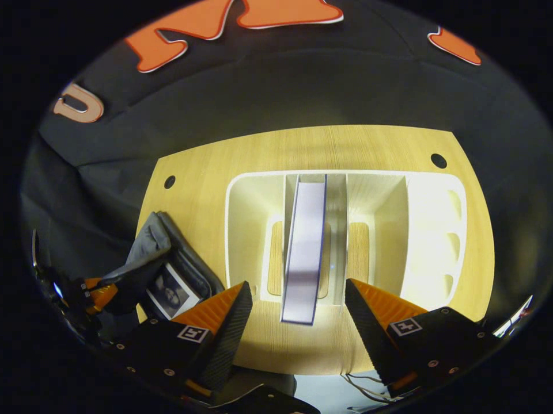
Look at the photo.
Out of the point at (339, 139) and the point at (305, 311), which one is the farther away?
The point at (339, 139)

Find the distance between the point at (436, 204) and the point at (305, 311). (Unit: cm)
21.5 centimetres

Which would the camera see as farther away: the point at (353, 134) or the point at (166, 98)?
The point at (353, 134)

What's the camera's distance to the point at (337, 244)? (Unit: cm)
33.7 centimetres

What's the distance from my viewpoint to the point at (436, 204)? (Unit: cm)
17.2 centimetres

